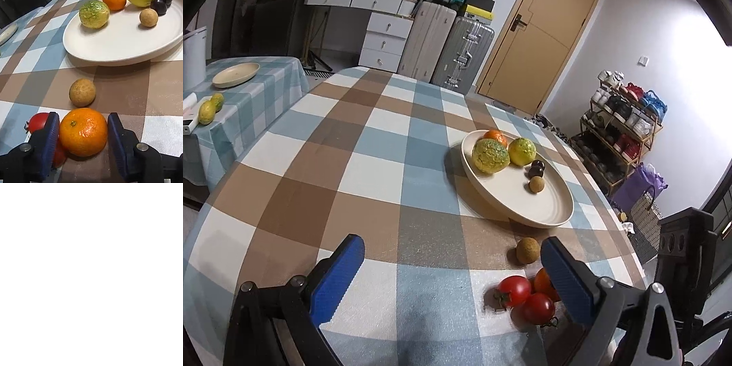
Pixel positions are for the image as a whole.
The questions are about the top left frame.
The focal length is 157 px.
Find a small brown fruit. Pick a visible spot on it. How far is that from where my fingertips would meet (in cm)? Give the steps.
Where the fingertips would meet: at (84, 122), depth ≈ 12.9 cm
Small brown fruit: at (82, 93), depth ≈ 15.4 cm
Forward = object depth - fingertip depth = 15.4 - 12.9 = 2.5 cm
Right of the fingertips ≈ -0.2 cm
Down from the fingertips ≈ -2.3 cm
Straight-line distance = sqrt(forward^2 + right^2 + down^2) = sqrt(2.5^2 + (-0.2)^2 + (-2.3)^2) = 3.4 cm
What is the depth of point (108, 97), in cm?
16.2
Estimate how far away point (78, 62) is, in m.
0.225
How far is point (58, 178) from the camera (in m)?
0.126
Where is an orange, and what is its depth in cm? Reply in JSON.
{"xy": [84, 132], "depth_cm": 11.3}
